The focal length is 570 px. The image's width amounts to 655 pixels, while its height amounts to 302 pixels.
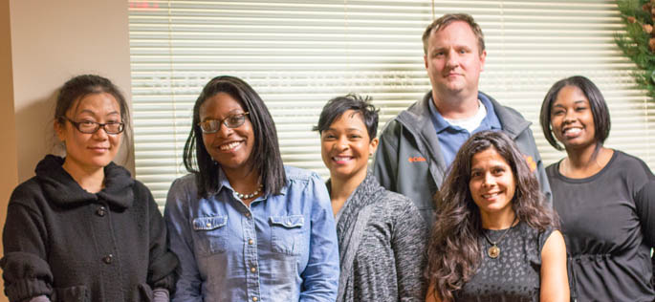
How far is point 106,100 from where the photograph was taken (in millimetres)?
2119

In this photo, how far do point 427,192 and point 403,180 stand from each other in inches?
5.1

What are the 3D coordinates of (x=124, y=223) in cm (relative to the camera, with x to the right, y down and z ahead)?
(-74, 26, 209)

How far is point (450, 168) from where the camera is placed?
247 cm

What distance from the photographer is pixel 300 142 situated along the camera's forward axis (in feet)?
9.49

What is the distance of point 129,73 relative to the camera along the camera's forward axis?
2.46 m

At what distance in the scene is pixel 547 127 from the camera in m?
2.80

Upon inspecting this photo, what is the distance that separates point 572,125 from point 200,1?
1.87 metres

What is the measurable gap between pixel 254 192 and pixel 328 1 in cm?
123

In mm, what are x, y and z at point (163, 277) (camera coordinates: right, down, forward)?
(-597, 460, 2074)

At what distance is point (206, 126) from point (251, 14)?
3.14 feet

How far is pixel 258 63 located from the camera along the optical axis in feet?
9.27

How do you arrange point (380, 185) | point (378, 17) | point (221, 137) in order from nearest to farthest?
point (221, 137) < point (380, 185) < point (378, 17)

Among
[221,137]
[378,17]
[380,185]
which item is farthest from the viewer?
[378,17]

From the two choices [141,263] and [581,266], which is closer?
[141,263]

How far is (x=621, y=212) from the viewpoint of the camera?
2588 millimetres

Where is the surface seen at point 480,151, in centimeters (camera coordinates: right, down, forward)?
(61, 0, 229)

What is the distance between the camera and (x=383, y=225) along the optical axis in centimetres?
224

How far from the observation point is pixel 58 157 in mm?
2137

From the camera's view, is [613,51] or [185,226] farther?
[613,51]

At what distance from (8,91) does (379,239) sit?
1.73 m

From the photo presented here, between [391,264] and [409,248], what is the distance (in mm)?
98

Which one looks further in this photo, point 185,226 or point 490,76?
point 490,76
